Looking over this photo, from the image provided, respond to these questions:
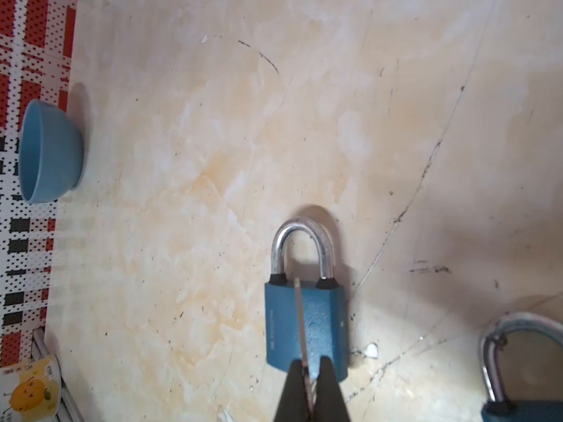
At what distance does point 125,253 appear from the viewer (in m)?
0.312

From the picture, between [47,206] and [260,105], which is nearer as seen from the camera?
[260,105]

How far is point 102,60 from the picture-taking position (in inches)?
14.37

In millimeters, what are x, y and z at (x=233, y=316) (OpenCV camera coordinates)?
(-30, 63, 200)

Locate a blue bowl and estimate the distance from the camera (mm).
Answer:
(49, 153), 357 mm

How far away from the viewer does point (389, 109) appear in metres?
0.131

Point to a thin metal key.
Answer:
[300,317]

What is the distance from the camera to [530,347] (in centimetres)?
9.5

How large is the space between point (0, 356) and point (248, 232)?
22.28 inches

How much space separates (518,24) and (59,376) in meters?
0.571

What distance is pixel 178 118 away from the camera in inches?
9.87

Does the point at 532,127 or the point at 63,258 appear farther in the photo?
the point at 63,258

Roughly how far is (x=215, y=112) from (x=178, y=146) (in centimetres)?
5.0

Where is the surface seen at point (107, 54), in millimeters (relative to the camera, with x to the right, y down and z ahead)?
(-193, -165, 355)

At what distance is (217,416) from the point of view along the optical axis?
20.8 centimetres

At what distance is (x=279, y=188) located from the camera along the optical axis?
175 millimetres

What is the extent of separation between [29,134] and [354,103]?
0.462 m

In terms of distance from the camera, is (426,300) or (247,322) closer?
(426,300)

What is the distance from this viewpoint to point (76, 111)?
0.423m
